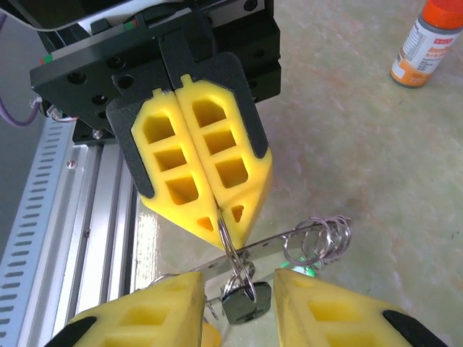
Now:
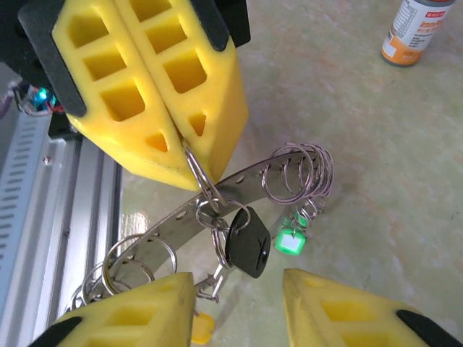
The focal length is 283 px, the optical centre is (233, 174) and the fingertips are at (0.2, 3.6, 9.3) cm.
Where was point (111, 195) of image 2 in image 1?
[128, 198]
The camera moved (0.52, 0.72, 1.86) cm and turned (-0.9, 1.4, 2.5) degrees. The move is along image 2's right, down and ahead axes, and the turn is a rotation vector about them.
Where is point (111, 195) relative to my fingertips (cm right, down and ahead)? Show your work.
Match in image 1: (128, 198)
Lens distortion: small, but the shift is too small to rely on once the turn is undone
Estimated depth ~ 30.8 cm
Right of the camera ~ -13.4 cm
Down from the camera ~ 2.4 cm
Offset = (right, down, depth) - fingertips = (-13.4, 2.4, 30.8) - (0.2, 3.6, 9.3) = (-13.6, -1.2, 21.5) cm
Between the fingers? no
